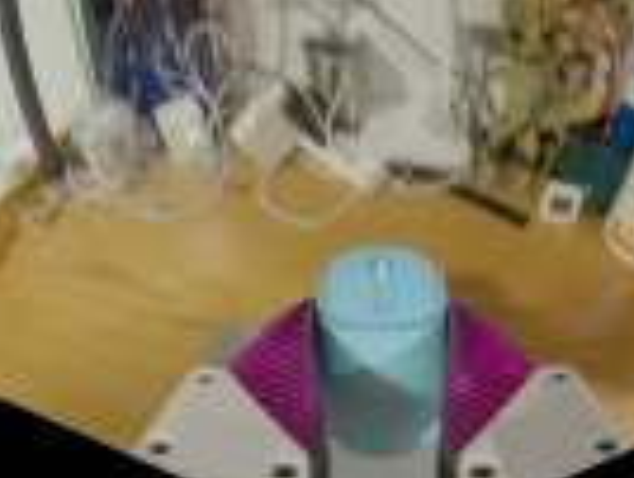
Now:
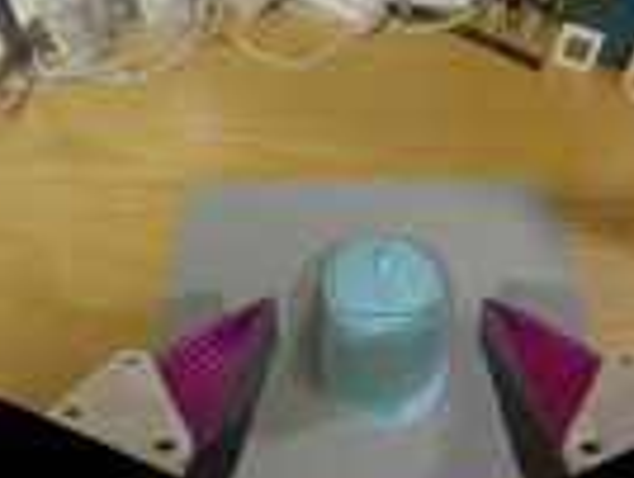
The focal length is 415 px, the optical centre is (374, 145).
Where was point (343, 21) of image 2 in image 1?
[351, 182]
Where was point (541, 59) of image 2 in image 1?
[528, 215]
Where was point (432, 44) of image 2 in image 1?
[431, 205]
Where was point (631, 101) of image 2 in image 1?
[609, 249]
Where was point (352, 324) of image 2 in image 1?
moved
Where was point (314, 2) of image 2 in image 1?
[326, 161]
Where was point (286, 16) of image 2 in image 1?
[301, 172]
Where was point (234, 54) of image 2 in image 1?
[254, 208]
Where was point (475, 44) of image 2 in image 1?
[469, 205]
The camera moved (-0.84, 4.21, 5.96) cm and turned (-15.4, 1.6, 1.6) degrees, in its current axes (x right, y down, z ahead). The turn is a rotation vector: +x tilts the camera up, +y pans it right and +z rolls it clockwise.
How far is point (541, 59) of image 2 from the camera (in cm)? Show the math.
Match in image 1: (528, 215)
Lens distortion: too large to triangulate
Depth ~ 39.7 cm
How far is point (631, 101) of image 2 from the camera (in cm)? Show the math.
Match in image 1: (609, 249)
Lens distortion: too large to triangulate
Depth ~ 36.3 cm
